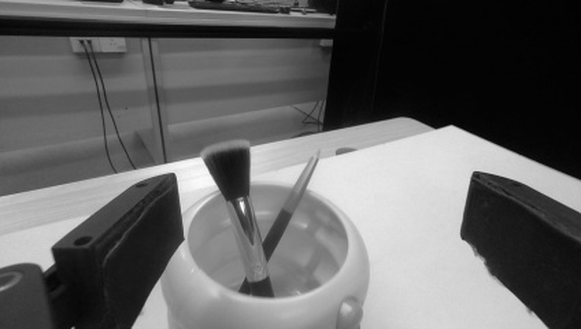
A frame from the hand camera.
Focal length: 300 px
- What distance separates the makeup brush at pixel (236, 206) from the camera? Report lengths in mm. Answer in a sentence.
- Relative to the camera, the makeup brush at pixel (236, 206) sits at a depth of 154 millimetres.
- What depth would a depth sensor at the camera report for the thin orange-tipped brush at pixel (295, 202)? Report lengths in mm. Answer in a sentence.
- The thin orange-tipped brush at pixel (295, 202) lies at roughly 171 millimetres from the camera.
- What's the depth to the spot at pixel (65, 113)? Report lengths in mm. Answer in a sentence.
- Relative to the camera, the spot at pixel (65, 113) sits at a depth of 1120 millimetres.
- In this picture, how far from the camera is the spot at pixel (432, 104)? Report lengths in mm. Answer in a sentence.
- From the lens, the spot at pixel (432, 104) is about 1119 millimetres away.
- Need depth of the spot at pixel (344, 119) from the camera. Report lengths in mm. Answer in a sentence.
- From the viewpoint of this photo, the spot at pixel (344, 119) is 1478 millimetres away.
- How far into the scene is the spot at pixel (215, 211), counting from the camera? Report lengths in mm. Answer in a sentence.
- The spot at pixel (215, 211) sits 168 millimetres from the camera.
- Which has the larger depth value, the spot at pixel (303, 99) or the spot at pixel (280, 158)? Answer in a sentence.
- In terms of distance to the camera, between the spot at pixel (303, 99) and the spot at pixel (280, 158) the larger belongs to the spot at pixel (303, 99).
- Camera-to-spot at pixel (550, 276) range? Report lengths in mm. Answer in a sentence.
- Looking through the camera, the spot at pixel (550, 276) is about 65 millimetres away.
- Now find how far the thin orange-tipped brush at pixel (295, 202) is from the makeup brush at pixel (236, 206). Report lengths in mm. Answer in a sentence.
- Going straight from the makeup brush at pixel (236, 206) to the thin orange-tipped brush at pixel (295, 202) covers 35 millimetres.
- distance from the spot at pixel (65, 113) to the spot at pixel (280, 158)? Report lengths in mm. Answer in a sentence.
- Measured point to point, the spot at pixel (65, 113) and the spot at pixel (280, 158) are 1099 millimetres apart.
